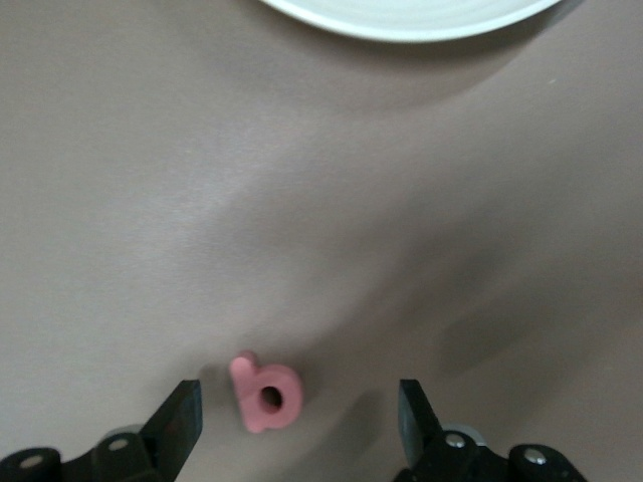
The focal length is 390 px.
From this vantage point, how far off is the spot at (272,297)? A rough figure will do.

16 cm

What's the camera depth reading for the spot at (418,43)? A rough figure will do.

16 cm

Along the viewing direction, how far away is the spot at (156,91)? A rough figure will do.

16 cm

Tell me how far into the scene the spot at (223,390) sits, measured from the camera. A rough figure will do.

17 cm

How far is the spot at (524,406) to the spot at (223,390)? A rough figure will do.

13 cm

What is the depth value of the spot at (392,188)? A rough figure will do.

16 cm

